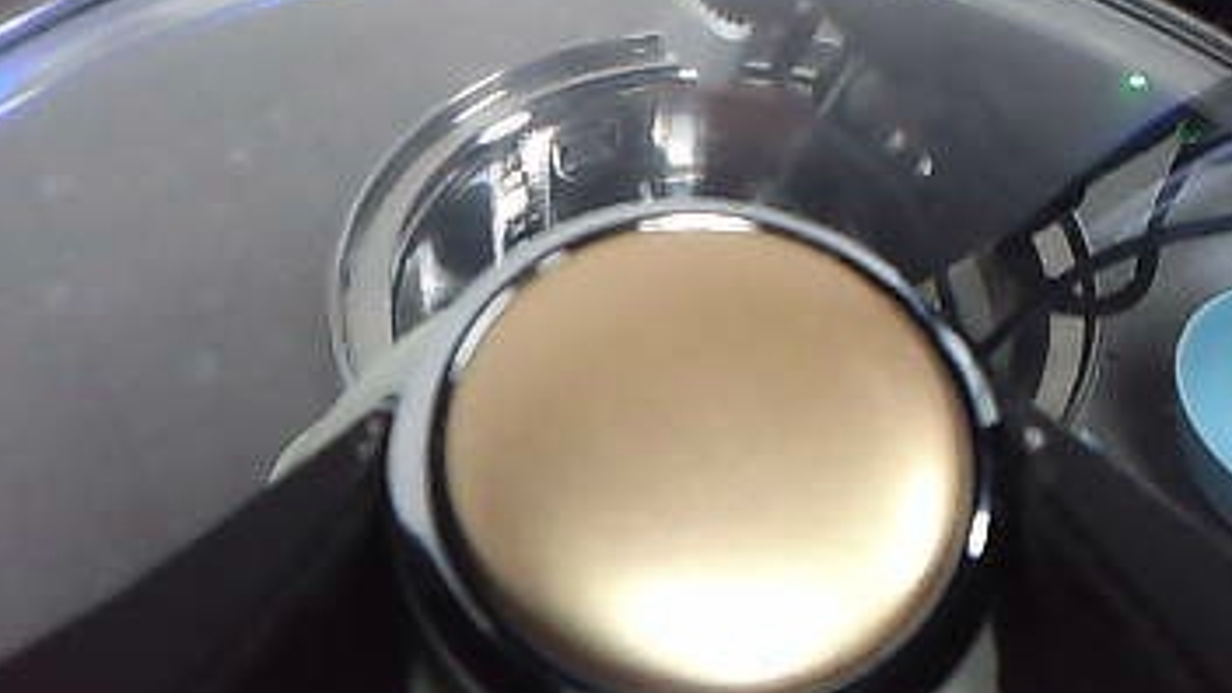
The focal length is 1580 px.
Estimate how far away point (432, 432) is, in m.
0.106
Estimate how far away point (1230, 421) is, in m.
0.583
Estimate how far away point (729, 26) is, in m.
0.202
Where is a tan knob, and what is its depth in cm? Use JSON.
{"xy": [708, 449], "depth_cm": 10.6}
